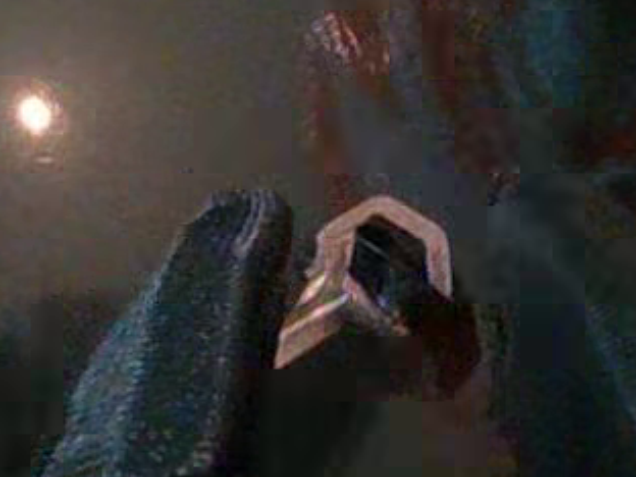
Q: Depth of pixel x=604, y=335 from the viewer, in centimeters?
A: 7.1
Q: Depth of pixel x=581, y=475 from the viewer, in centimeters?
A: 7.3
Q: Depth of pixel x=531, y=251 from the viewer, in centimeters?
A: 8.4
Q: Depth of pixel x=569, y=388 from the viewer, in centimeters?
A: 7.4
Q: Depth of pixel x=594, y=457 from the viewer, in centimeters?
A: 7.0
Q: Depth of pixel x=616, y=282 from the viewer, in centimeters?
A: 7.6
